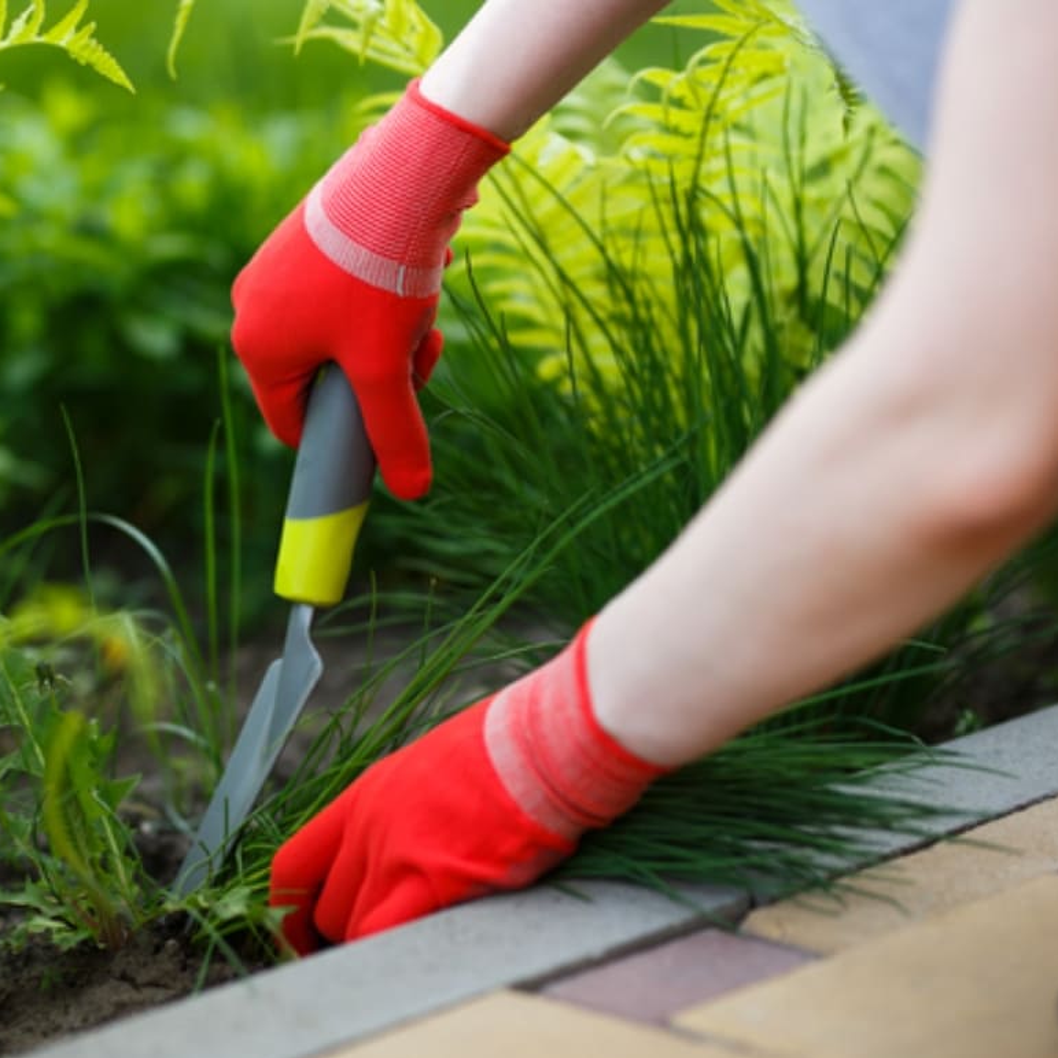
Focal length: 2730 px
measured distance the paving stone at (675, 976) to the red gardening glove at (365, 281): 13.0 inches.
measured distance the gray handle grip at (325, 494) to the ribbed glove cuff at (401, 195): 5.1 inches.
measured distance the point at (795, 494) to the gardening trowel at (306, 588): 12.4 inches.
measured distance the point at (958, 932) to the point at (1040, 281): 11.1 inches.
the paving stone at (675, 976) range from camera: 38.7 inches.
